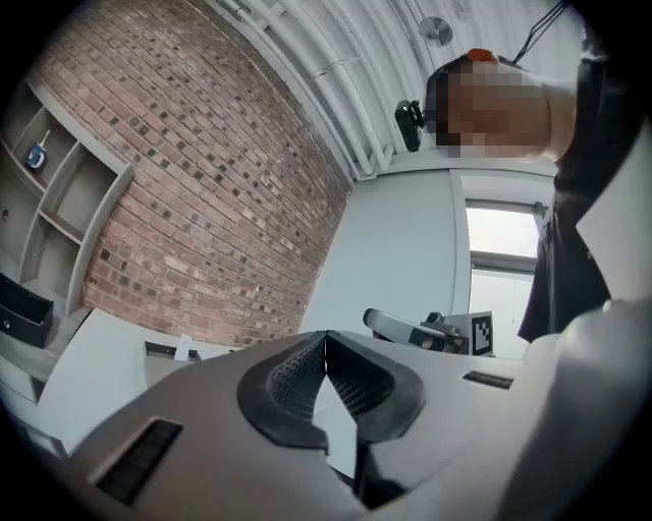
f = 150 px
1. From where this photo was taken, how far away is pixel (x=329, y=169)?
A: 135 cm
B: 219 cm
A: 135 cm
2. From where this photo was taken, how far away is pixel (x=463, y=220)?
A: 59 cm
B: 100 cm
B: 100 cm
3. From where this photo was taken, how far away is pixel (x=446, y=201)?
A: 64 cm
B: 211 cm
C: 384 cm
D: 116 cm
D: 116 cm
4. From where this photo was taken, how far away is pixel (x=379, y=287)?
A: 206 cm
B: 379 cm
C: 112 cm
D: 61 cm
C: 112 cm
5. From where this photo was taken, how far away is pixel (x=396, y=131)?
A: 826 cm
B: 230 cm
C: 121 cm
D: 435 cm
C: 121 cm
